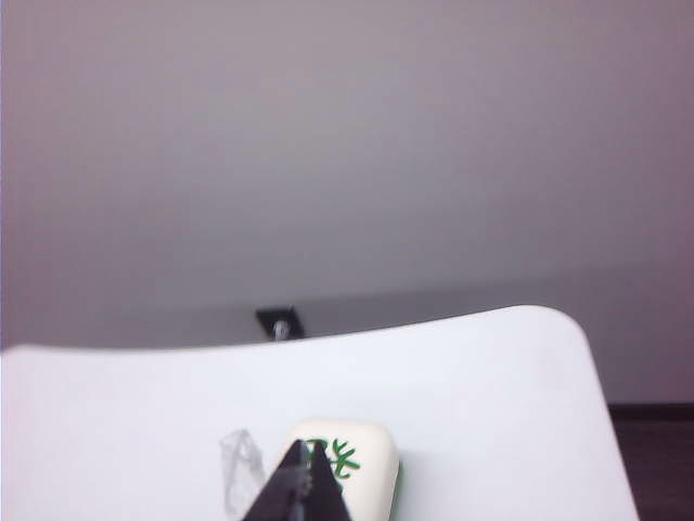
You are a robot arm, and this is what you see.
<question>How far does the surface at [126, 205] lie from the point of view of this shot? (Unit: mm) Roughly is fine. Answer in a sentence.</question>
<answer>The surface at [126, 205] sits about 866 mm away.</answer>
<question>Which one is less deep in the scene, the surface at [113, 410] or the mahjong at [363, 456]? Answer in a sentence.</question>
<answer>The mahjong at [363, 456] is the nearer one.</answer>
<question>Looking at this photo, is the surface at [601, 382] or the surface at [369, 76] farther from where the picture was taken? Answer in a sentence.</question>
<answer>The surface at [601, 382] is the more distant one.</answer>
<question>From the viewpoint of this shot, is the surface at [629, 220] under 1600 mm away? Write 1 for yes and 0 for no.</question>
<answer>1</answer>
